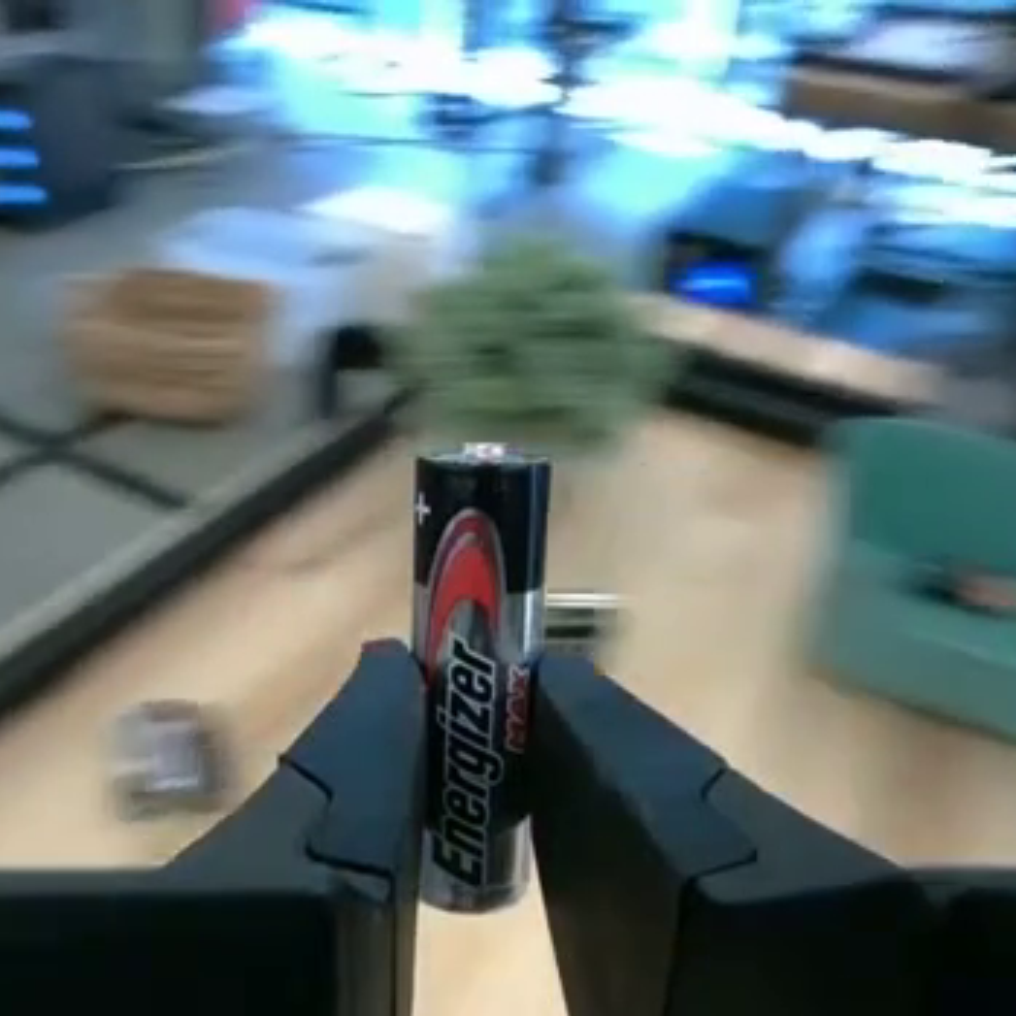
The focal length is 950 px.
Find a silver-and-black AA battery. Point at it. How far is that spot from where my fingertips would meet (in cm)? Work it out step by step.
Where the fingertips would meet: at (481, 698), depth ~ 11.0 cm
Silver-and-black AA battery: at (484, 484), depth ~ 9.4 cm
Forward = object depth - fingertip depth = 9.4 - 11.0 = -1.6 cm
Right of the fingertips ~ -0.1 cm
Down from the fingertips ~ -2.4 cm
Distance = sqrt(forward**2 + right**2 + down**2) = sqrt((-1.6)**2 + (-0.1)**2 + (-2.4)**2) = 2.9 cm
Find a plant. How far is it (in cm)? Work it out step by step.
Location: (531, 359)
Opposite edges: (431, 427), (622, 294)
Span in pixels = sqrt((622 - 431)**2 + (427 - 294)**2) = 233 px
Real span ~ 12.4 cm
Distance = focal length * real span / span in pixels = 950 * 12.4 / 233 = 50.6 cm
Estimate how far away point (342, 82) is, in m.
4.911
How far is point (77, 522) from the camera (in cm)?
196.1
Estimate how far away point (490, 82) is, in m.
4.638
